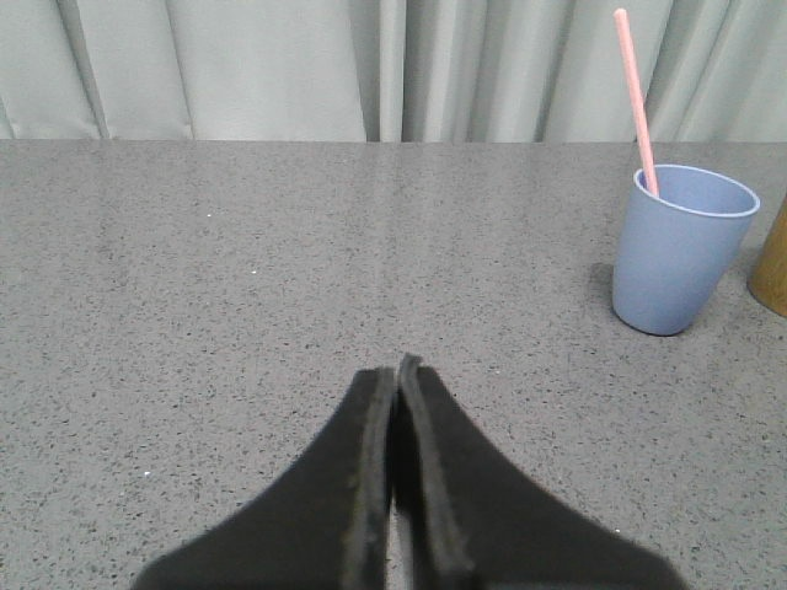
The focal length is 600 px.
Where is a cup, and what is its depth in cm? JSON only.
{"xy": [681, 234], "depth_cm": 38.0}
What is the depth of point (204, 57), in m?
0.65
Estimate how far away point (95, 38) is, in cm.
60.0
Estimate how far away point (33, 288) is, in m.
0.43
